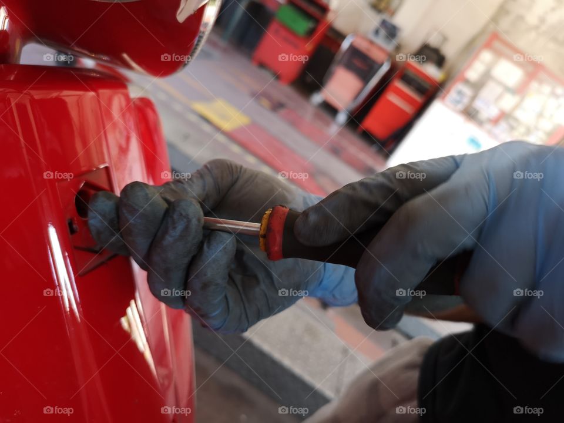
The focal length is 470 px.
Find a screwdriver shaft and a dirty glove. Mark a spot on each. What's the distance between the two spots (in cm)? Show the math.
Screwdriver shaft: at (232, 226), depth ≈ 28.7 cm
Dirty glove: at (212, 256), depth ≈ 28.4 cm
Gap in the image plane ≈ 2.1 cm
Depth gap = 28.7 − 28.4 = 0.3 cm
Total distance = √(gap in the image plane² + depth gap²) = √(2.1² + 0.3²) = 2.1 cm
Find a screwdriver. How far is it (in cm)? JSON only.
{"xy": [333, 252], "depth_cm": 26.0}
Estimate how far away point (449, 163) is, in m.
0.272
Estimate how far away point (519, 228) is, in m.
0.238
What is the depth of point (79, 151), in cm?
26.9
